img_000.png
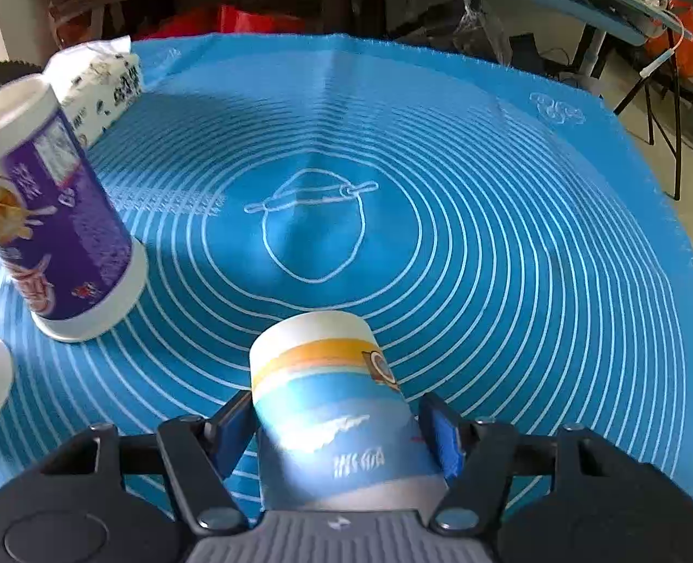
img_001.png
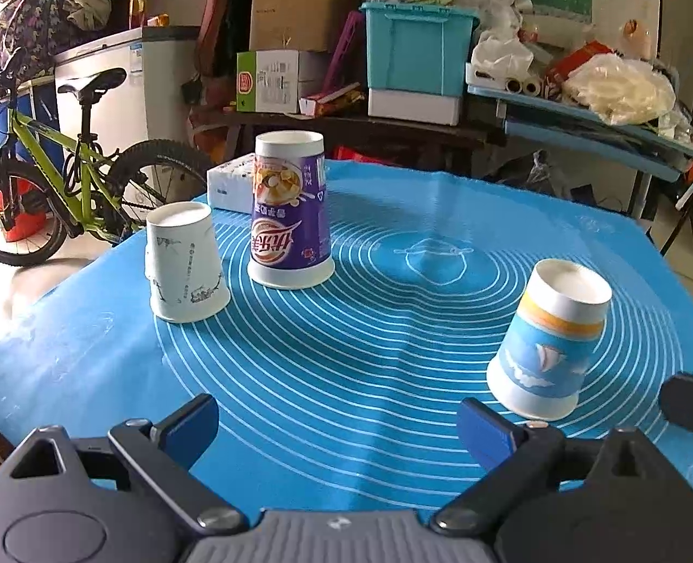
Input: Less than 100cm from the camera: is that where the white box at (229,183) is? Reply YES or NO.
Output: YES.
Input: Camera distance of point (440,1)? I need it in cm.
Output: 92.6cm.
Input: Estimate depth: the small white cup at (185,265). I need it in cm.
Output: 28.1cm.
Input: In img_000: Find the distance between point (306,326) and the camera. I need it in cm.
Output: 13.4cm.
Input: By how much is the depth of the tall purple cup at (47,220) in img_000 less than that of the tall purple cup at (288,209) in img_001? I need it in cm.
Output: 18.2cm.
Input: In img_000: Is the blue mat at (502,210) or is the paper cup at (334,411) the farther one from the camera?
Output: The blue mat.
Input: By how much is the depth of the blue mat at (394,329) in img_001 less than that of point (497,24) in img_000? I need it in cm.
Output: 46.1cm.
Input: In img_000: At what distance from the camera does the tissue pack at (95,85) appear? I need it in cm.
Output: 26.7cm.
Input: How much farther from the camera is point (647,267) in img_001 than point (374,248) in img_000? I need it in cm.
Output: 19.1cm.
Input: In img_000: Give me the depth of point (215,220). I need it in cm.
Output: 24.1cm.
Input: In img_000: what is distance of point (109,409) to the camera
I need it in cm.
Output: 16.5cm.
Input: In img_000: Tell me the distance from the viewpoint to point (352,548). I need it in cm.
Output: 5.3cm.
